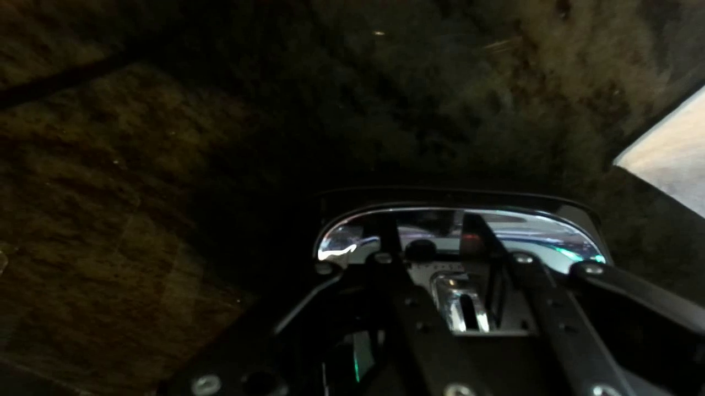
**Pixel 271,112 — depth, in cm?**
18.6

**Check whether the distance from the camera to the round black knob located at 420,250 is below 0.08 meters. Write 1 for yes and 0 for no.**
0

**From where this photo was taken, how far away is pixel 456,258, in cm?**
17.8

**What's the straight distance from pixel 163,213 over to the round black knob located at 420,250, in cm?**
15.2

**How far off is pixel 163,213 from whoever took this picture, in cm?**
23.5

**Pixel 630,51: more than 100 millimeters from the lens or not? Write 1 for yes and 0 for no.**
1

